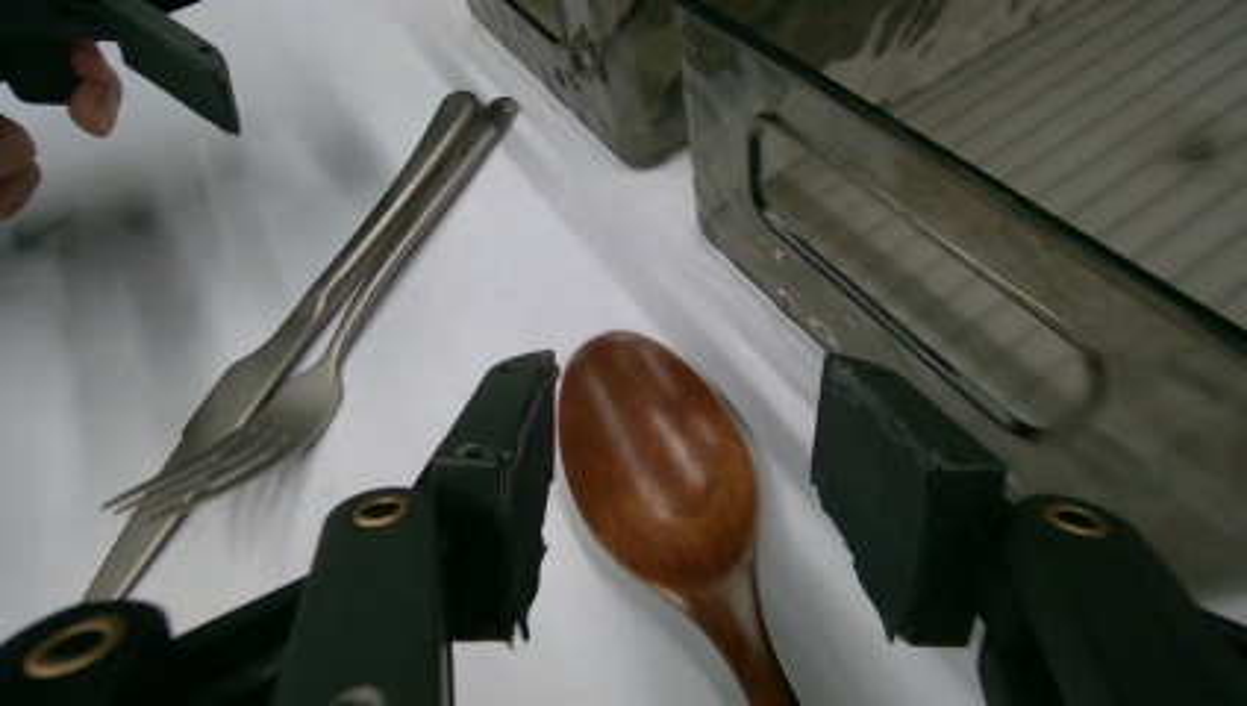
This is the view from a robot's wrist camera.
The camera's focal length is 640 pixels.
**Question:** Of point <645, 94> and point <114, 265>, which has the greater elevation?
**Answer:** It's point <645, 94>.

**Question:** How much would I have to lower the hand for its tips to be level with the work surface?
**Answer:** The tips are 0.052 m up.

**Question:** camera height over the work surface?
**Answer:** The camera is at 0.149 m.

